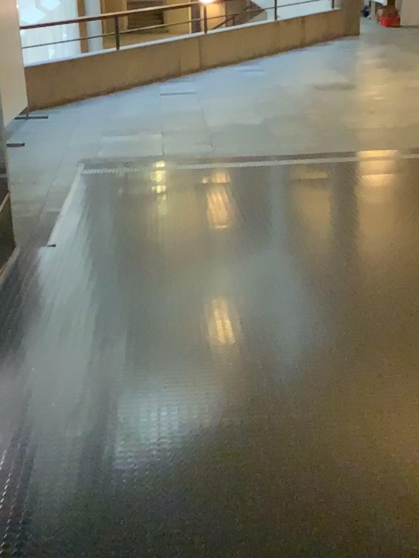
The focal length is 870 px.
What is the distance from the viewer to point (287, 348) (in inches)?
140

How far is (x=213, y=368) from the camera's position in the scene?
11.2ft

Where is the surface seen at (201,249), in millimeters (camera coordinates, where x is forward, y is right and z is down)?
(4720, -46, -160)

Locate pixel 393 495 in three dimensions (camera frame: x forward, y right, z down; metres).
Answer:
(2.53, 0.52, 0.61)

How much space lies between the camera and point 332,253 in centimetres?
457

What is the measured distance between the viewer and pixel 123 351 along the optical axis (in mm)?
3566

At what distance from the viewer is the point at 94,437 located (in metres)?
2.91

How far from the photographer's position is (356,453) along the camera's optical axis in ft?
9.00

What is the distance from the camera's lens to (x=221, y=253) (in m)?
4.66

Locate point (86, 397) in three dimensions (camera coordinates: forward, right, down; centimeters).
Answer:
(320, -45, 42)

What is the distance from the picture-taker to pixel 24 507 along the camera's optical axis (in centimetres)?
254

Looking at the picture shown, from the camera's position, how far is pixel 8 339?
12.2 ft
